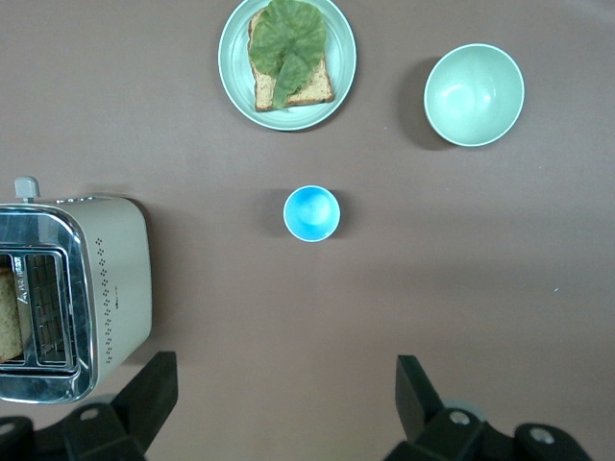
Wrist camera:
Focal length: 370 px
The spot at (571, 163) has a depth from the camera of 56.5cm.
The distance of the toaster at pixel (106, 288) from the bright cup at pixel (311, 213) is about 30.2cm.
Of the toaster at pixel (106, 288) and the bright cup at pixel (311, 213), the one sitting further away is the bright cup.
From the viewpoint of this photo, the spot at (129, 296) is 52.8cm away.
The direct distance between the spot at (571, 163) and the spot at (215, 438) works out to 74.6cm.
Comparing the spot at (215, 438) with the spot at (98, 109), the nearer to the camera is the spot at (98, 109).
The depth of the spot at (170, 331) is 63.2cm.
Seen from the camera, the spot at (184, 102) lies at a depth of 56.9cm.
